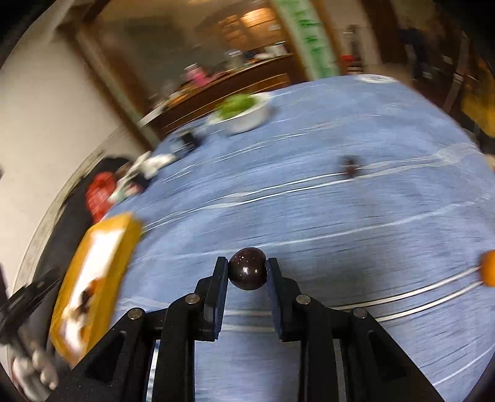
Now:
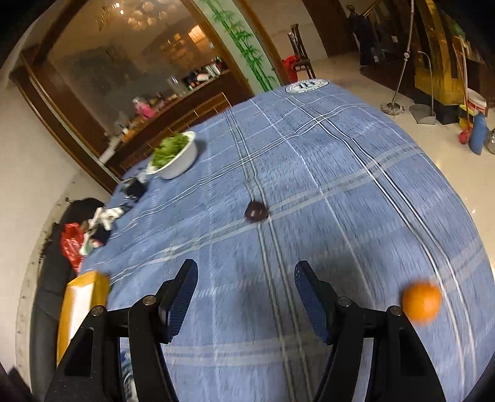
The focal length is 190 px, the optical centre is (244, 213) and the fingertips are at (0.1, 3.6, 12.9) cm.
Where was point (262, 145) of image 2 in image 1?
[342, 116]
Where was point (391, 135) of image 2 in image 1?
[457, 133]
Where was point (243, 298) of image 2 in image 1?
[335, 251]
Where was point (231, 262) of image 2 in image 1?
[319, 214]
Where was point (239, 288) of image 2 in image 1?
[330, 240]
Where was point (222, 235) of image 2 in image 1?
[307, 187]
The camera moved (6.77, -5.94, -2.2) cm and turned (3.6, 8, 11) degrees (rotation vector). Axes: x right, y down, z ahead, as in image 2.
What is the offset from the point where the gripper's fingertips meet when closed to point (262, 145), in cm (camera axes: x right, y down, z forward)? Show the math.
Same point in image 1: (342, 116)
Lens distortion: too large to triangulate
Depth ≈ 33.4 cm
Right of the camera ≈ 3.3 cm
Down from the camera ≈ -12.5 cm
From the fingertips = (right, down, depth) - fingertips = (3.3, -12.5, 33.4) - (0.1, 3.6, 12.9) = (3.2, -16.1, 20.5) cm
Is that point where the fingertips would close? no
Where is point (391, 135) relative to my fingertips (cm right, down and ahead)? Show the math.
Same point in image 1: (457, 133)
Lens distortion: too large to triangulate
Depth ≈ 19.7 cm
Right of the camera ≈ 21.3 cm
Down from the camera ≈ -11.3 cm
From the fingertips = (right, down, depth) - fingertips = (21.3, -11.3, 19.7) - (0.1, 3.6, 12.9) = (21.2, -14.9, 6.8) cm
Is that point where the fingertips would close? no
